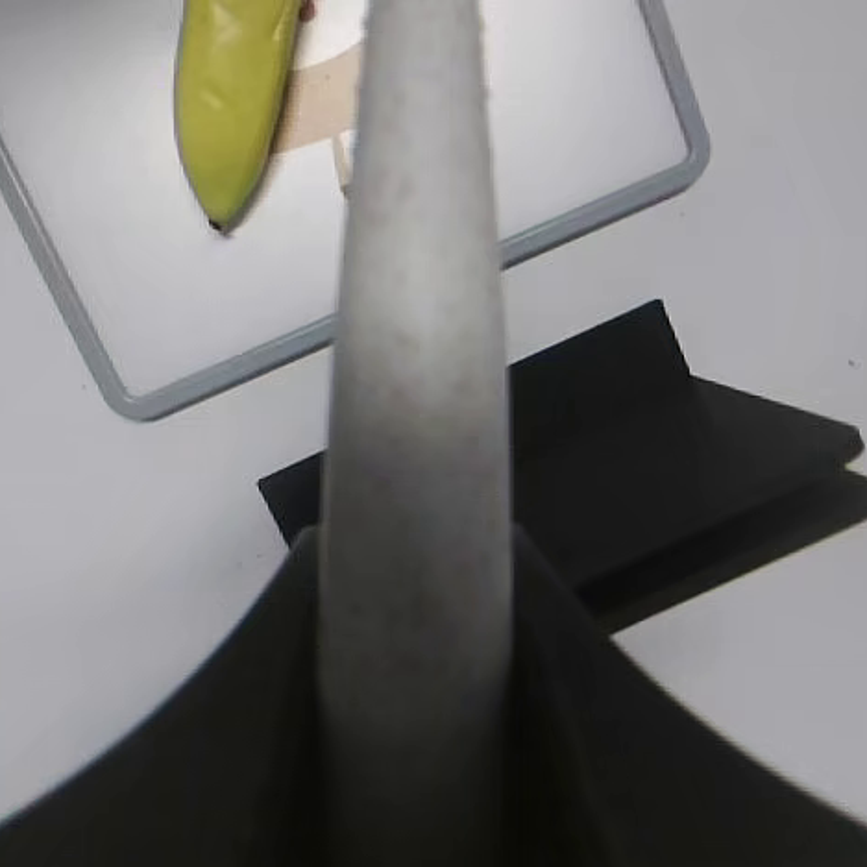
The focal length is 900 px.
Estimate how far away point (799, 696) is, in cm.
34.8
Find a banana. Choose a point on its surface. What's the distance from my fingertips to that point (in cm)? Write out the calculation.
Where the fingertips would meet: pixel (414, 599), depth ≈ 12.1 cm
Banana: pixel (237, 41), depth ≈ 26.2 cm
Forward = object depth - fingertip depth = 26.2 - 12.1 = 14.1 cm
Right of the fingertips ≈ -5.2 cm
Down from the fingertips ≈ -13.1 cm
Total distance = sqrt(forward^2 + right^2 + down^2) = sqrt(14.1^2 + (-5.2)^2 + (-13.1)^2) = 19.9 cm
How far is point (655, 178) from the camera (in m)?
0.304
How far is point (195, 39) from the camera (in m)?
0.263
